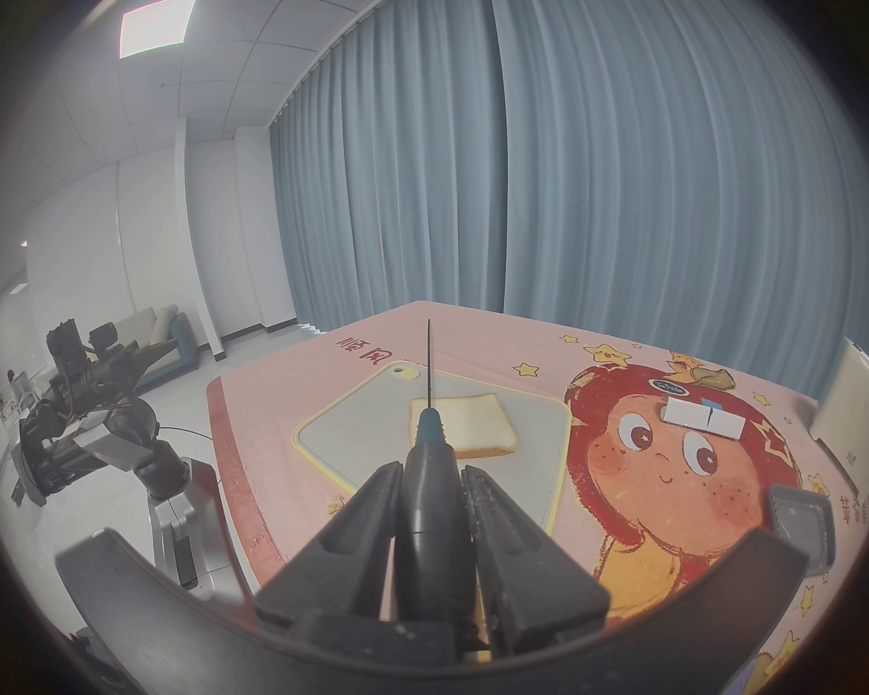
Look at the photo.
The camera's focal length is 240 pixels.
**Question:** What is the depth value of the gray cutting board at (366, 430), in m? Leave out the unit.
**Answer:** 0.234

